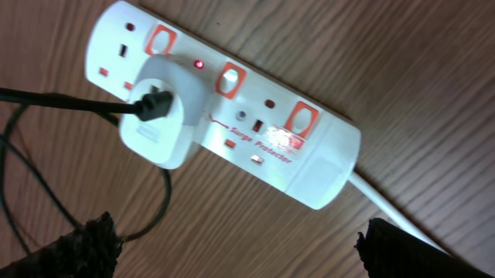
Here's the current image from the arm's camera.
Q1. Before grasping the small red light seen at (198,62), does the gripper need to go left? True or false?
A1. true

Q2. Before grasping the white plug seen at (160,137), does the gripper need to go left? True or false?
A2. true

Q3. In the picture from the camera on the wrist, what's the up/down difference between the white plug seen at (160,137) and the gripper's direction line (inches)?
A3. up: 0.3 inches

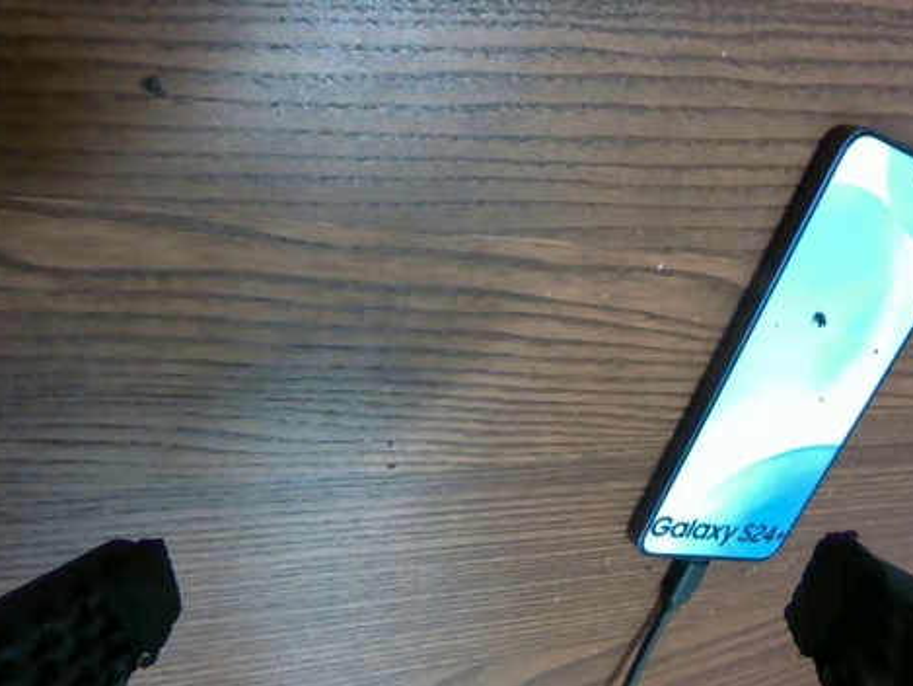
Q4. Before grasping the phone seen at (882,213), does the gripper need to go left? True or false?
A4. false

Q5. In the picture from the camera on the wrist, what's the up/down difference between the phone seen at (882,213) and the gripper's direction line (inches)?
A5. up: 1.0 inches

